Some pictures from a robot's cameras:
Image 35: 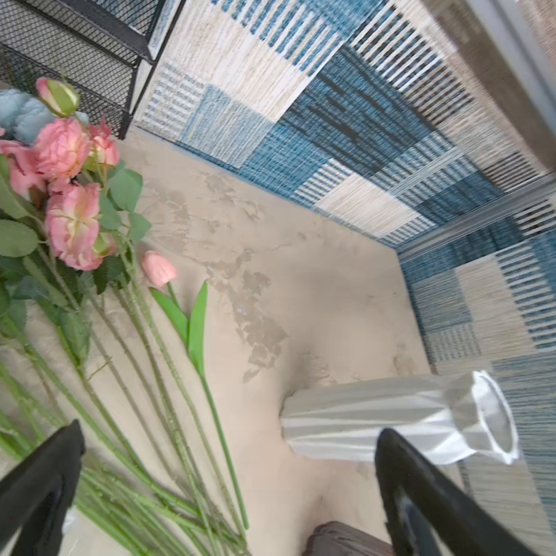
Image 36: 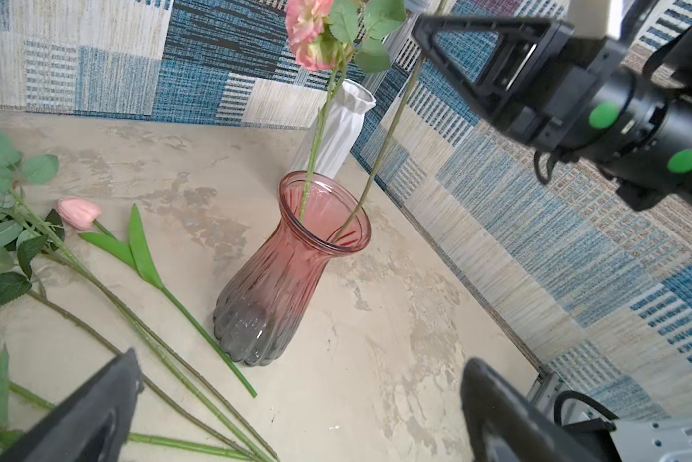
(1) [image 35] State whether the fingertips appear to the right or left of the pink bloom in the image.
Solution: Right
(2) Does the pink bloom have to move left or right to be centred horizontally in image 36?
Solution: Right
